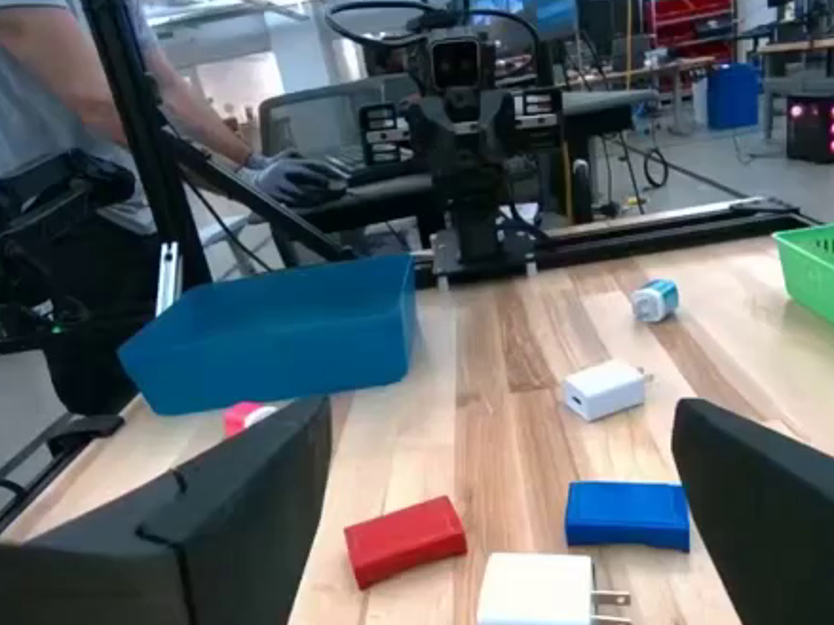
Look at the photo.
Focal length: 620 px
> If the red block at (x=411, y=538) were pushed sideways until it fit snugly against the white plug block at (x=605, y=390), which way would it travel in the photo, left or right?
right
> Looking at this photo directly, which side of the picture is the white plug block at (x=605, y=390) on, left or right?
right
